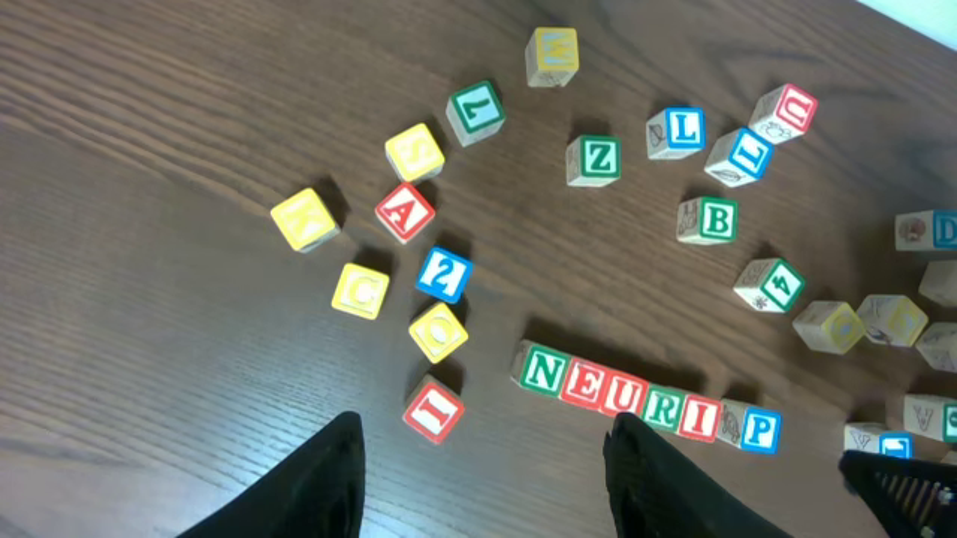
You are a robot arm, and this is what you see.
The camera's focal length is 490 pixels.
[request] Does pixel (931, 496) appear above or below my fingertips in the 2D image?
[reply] In the 2D image, pixel (931, 496) is below the fingertips.
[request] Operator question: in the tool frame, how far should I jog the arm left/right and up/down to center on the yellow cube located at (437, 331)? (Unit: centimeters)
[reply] In the gripper frame, pointing the fingers straight at the yellow cube located at (437, 331) calls for a shift of 2.9 cm to the left and 10.4 cm down.
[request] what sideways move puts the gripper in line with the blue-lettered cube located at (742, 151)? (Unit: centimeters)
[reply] That's 19.3 cm to the right.
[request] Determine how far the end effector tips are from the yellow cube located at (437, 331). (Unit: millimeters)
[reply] About 225 mm from the yellow cube located at (437, 331).
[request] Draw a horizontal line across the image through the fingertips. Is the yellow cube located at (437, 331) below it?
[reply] No.
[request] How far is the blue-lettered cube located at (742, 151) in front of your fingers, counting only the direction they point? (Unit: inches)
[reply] It's 11.4 in.
